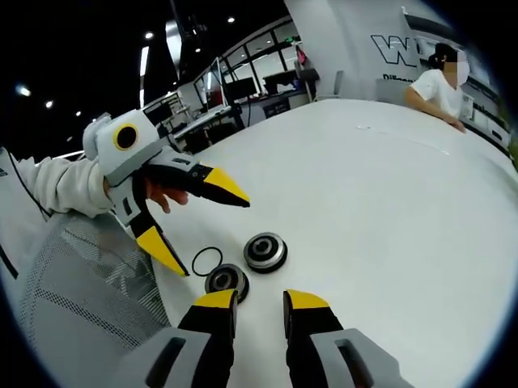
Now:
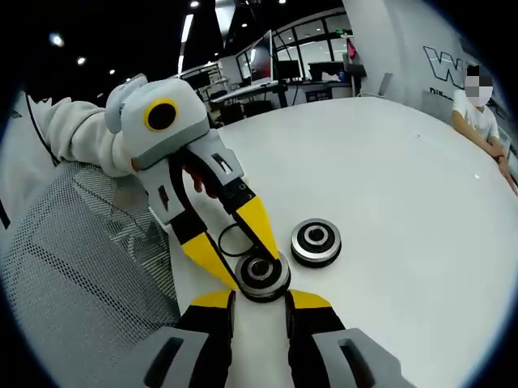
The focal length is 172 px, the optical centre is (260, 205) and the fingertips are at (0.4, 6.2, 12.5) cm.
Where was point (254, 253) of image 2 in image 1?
[218, 269]
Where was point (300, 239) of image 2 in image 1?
[251, 252]
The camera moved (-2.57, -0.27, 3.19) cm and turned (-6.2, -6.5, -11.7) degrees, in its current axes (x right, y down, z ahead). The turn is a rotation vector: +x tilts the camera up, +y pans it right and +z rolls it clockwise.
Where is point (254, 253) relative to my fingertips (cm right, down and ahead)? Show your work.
Same point in image 1: (218, 269)
Lens distortion: too large to triangulate
Depth ≈ 13.4 cm
Right of the camera = (x - centre x) · depth / focal length = (254 - 260) · 13.4 / 172 = -0.5 cm
Down from the camera = (y - centre y) · depth / focal length = (253 - 205) · 13.4 / 172 = 3.7 cm
From the fingertips = (right, down, depth) - fingertips = (-0.5, 3.7, 13.4) - (0.4, 6.2, 12.5) = (-0.9, -2.5, 0.9) cm
Between the fingers? no
